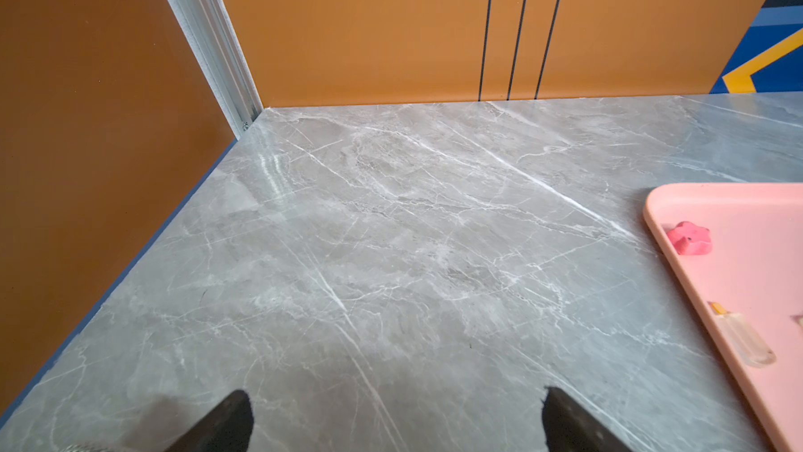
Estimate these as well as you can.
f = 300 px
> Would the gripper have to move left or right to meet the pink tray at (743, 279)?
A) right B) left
A
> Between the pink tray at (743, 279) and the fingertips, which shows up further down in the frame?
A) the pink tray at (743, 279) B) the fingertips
B
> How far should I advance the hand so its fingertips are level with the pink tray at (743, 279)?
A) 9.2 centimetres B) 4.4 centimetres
A
